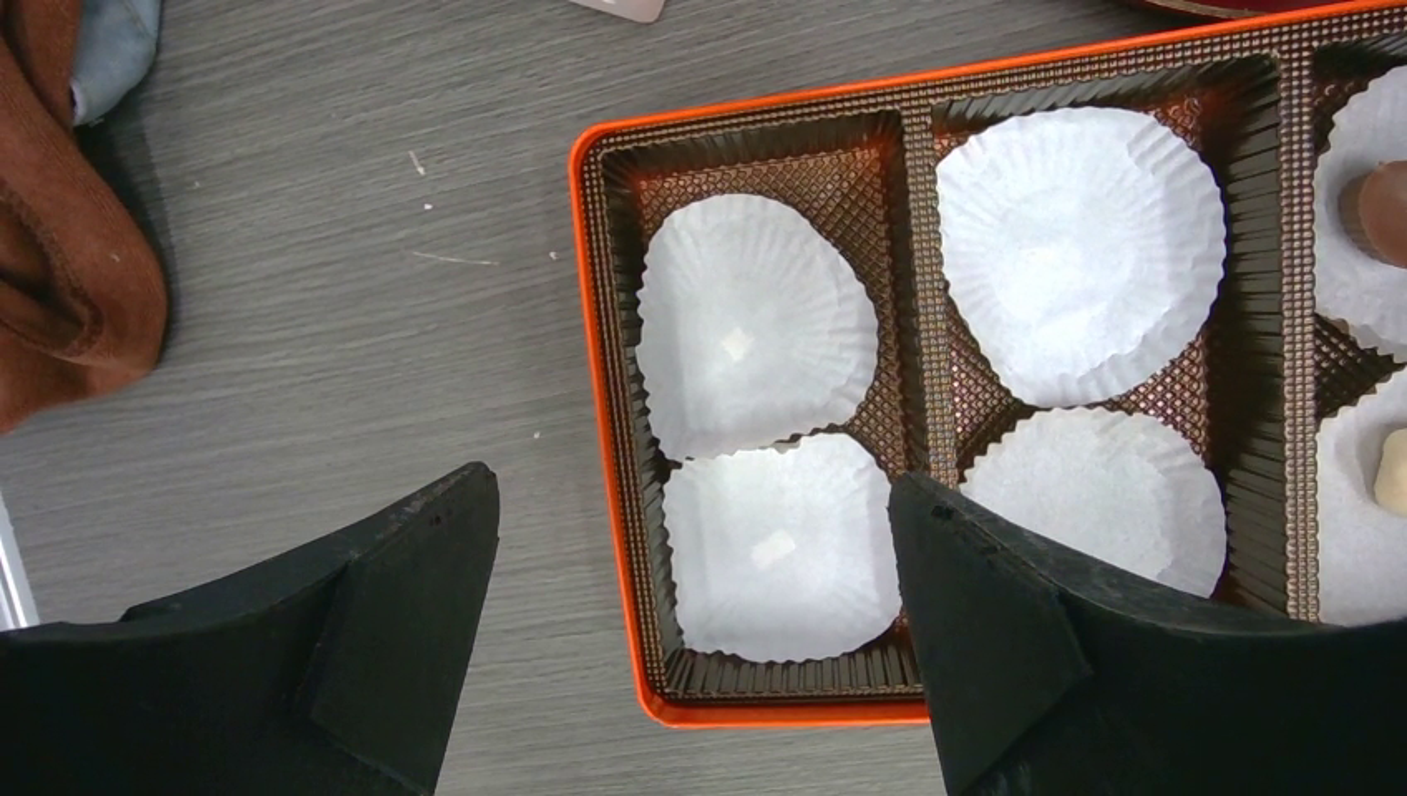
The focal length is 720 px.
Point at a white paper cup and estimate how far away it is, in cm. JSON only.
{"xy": [759, 327], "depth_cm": 27.0}
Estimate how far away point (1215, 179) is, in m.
0.23
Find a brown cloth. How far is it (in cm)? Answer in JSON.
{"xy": [80, 272], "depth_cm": 28.4}
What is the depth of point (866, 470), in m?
0.27
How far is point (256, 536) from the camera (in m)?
0.32
